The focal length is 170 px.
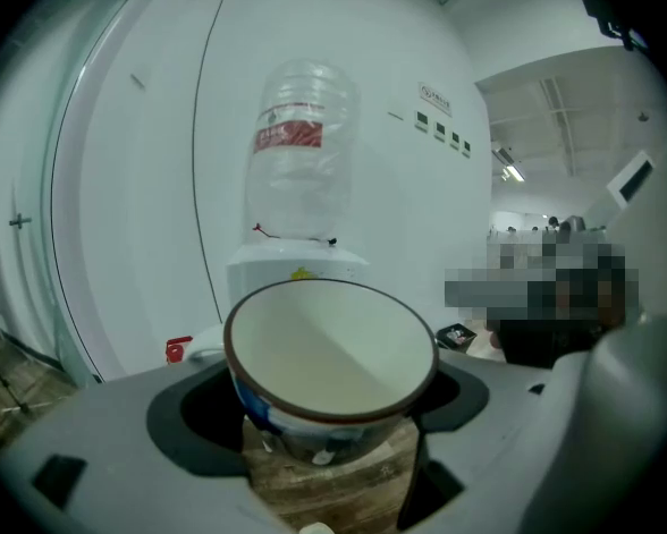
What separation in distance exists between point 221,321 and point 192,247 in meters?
0.275

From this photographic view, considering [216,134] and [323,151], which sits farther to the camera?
[216,134]

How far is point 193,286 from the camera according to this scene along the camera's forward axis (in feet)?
1.530

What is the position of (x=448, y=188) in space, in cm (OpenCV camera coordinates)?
(62.2, -41.6, 77.6)

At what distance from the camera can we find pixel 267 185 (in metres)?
0.307

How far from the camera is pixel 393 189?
655mm

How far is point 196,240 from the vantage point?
17.28 inches

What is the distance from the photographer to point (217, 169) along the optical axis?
40.7 cm

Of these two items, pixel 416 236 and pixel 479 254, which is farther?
pixel 479 254

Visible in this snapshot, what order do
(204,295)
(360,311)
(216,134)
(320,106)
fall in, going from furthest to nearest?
(204,295) > (216,134) > (320,106) > (360,311)

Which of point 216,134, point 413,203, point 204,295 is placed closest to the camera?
point 216,134

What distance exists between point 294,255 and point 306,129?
250 mm

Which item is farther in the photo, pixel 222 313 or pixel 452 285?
pixel 452 285

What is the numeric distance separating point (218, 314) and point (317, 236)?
1.517ft

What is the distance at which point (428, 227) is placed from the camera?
2.569 feet

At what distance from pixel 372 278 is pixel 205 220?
659 millimetres

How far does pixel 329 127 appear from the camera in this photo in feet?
0.941

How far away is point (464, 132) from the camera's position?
2.390 ft

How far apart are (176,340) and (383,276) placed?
0.879 metres

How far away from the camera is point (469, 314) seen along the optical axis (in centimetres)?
124.7

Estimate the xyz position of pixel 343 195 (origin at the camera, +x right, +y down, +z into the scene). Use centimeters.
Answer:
(2.2, -15.4, 35.1)

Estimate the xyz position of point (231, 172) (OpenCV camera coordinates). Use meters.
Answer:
(-0.304, -0.285, 0.427)

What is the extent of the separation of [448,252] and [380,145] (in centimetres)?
70.0
